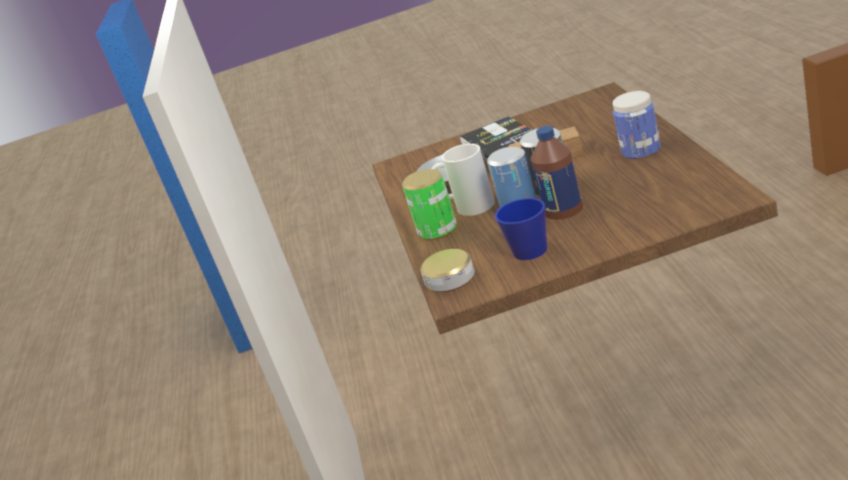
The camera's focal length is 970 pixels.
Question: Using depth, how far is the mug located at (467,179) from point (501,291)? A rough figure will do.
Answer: Around 1 ft

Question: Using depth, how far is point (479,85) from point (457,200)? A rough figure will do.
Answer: Around 9 ft

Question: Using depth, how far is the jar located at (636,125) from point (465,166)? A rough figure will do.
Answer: Around 1 ft

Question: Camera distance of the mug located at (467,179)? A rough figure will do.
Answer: Around 6 ft

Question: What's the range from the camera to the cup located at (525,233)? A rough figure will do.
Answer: Around 5 ft

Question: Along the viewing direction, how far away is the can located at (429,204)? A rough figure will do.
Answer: Around 6 ft

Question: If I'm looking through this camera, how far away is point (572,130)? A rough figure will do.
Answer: Around 6 ft

